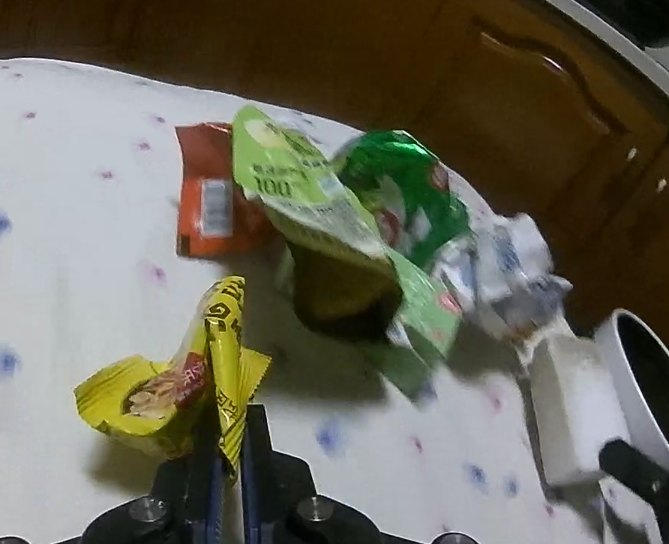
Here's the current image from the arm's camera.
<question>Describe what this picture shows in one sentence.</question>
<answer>A black gripper holds a crumpled item above a white spotted surface where other discarded packaging is piled, with brown paneled doors in the background.</answer>
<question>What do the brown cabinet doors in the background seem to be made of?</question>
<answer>Wood</answer>
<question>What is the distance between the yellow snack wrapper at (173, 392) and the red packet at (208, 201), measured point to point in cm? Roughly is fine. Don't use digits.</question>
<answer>twelve centimetres</answer>
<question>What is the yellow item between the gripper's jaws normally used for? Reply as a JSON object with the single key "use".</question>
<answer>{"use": "packaging a snack or other food"}</answer>
